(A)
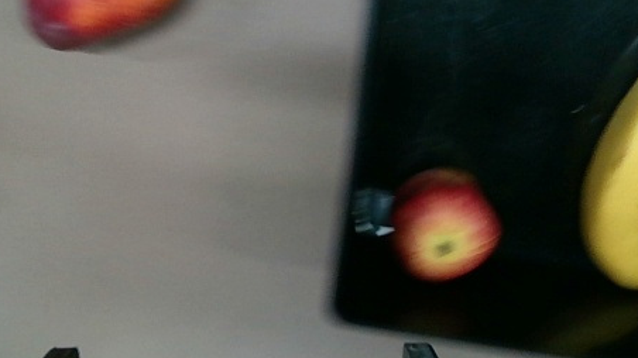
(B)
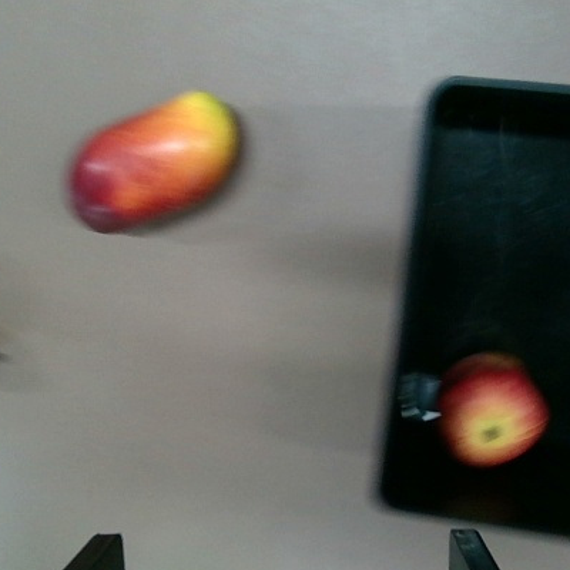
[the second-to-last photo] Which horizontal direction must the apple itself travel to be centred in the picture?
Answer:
Left
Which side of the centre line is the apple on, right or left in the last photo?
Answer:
Right
